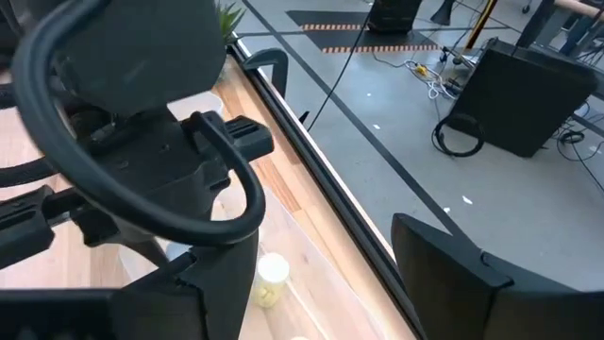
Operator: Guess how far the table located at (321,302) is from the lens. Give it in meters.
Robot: 0.317 meters
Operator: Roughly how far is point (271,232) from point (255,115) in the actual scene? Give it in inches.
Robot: 9.3 inches
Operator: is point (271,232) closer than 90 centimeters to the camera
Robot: yes
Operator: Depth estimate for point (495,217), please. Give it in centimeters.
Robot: 162.0 centimeters
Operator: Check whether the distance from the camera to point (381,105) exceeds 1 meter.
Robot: yes
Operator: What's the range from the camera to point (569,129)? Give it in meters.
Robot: 2.243 meters
